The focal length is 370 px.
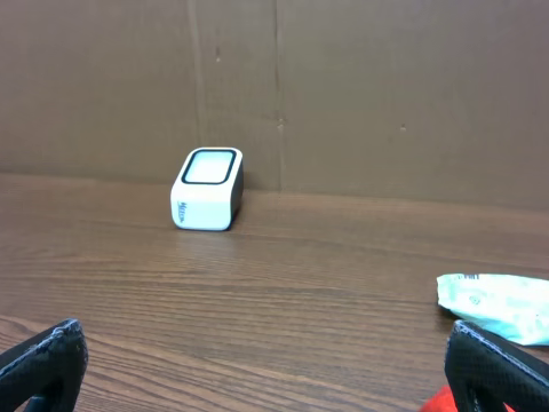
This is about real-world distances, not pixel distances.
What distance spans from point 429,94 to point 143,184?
527mm

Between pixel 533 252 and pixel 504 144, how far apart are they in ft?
0.55

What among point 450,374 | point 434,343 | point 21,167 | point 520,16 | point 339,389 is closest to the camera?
point 450,374

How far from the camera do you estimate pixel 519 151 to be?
54.2cm

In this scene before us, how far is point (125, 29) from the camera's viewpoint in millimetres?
629

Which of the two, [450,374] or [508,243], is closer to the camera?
[450,374]

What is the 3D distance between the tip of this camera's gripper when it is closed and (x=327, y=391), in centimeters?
23.1

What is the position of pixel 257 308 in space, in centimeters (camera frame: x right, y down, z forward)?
(-1.7, 10.6, 38.4)

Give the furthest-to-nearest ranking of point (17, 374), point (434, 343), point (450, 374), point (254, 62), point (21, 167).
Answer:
point (21, 167)
point (254, 62)
point (434, 343)
point (450, 374)
point (17, 374)

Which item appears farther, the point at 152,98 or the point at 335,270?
the point at 152,98

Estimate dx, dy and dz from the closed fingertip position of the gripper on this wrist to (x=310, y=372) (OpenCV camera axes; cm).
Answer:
(3.3, 10.4, 21.5)

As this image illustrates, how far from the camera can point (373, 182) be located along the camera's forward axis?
0.62m

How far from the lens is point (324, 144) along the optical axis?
616 mm

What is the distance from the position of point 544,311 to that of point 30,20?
89.0 centimetres

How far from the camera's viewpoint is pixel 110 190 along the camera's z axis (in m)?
0.70

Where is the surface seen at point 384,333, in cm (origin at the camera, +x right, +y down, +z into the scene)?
(10.2, 11.9, 34.8)

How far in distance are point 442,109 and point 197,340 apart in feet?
1.51

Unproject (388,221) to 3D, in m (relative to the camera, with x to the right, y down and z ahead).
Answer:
(0.166, 0.023, 0.548)

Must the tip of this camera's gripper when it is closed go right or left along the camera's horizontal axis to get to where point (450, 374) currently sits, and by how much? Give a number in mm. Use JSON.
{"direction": "right", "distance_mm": 47}

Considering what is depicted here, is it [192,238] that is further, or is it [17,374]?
[192,238]

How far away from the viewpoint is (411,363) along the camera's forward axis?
0.32 metres

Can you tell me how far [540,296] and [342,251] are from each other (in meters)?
0.21

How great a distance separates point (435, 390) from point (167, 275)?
0.990 ft

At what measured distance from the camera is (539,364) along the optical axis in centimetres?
7.1

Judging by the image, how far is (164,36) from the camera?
0.61 m

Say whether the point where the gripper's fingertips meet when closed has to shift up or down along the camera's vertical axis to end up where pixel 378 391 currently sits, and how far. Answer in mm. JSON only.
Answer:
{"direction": "down", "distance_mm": 111}

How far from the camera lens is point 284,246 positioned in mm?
494
